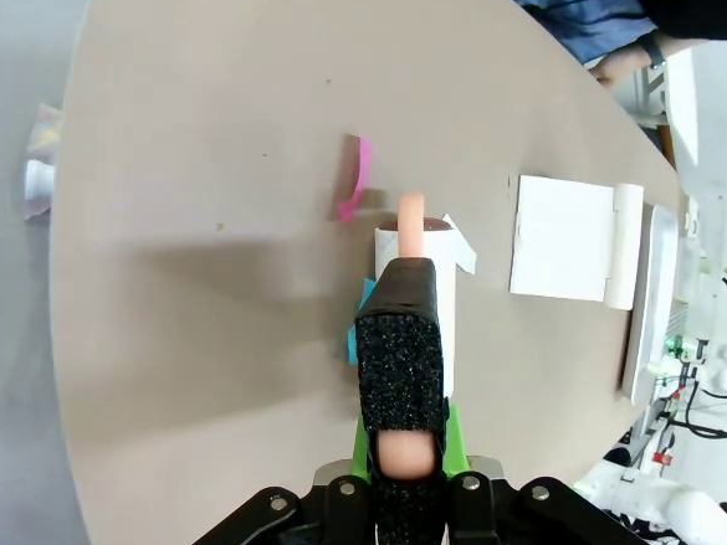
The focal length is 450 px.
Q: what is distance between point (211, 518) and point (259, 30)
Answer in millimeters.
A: Estimated: 252 millimeters.
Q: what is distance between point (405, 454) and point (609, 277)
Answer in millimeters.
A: Estimated: 320 millimeters.
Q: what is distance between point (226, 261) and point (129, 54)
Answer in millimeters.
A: Estimated: 105 millimeters.
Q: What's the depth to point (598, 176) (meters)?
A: 0.499 meters from the camera.
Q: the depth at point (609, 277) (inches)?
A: 13.7 inches, roughly.
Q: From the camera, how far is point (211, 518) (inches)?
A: I'd estimate 8.1 inches.
